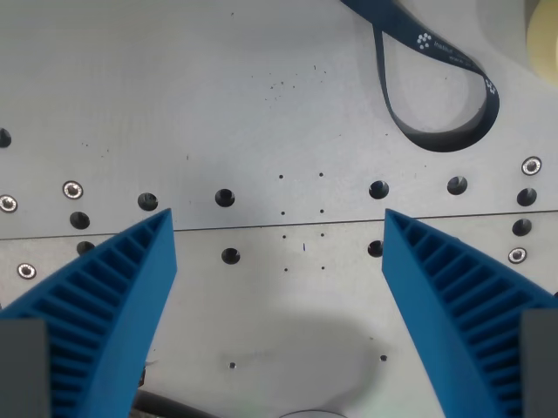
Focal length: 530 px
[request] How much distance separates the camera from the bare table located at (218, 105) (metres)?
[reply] 0.447 metres
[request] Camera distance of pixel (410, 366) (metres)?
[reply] 0.571 metres
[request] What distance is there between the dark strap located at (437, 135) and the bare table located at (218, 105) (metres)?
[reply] 0.191 metres
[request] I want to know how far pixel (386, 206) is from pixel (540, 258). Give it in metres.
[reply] 0.163 metres
